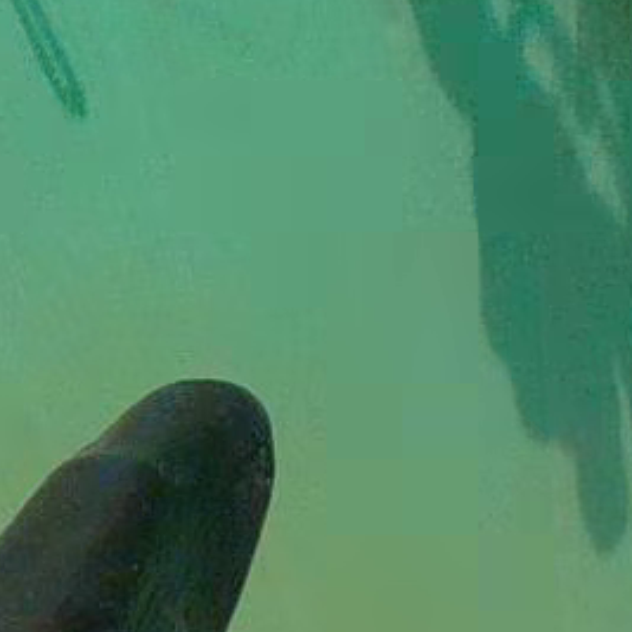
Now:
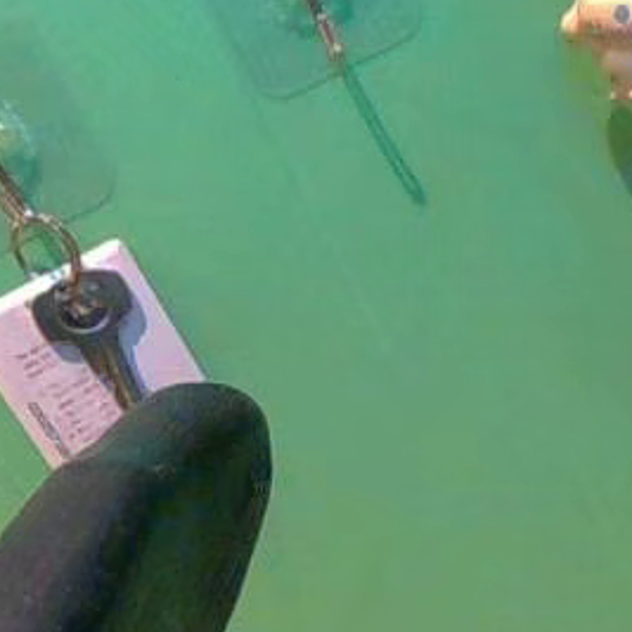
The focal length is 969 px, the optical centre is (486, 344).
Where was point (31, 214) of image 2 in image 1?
out of view
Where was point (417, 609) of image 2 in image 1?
out of view
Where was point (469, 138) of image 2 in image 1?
[177, 28]
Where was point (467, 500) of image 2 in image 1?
hidden
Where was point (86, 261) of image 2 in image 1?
out of view
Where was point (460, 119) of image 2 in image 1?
out of view
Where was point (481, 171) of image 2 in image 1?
[188, 84]
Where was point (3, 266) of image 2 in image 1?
out of view
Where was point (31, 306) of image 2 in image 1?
out of view
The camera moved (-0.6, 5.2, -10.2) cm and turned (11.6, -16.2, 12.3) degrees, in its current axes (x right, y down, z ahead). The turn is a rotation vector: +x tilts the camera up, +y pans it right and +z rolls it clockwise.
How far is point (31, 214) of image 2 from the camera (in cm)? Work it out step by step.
Match in image 1: out of view, so can't triangulate
Estimated depth ≈ 28.4 cm
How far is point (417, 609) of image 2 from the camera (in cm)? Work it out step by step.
Match in image 1: out of view, so can't triangulate
Estimated depth ≈ 36.0 cm
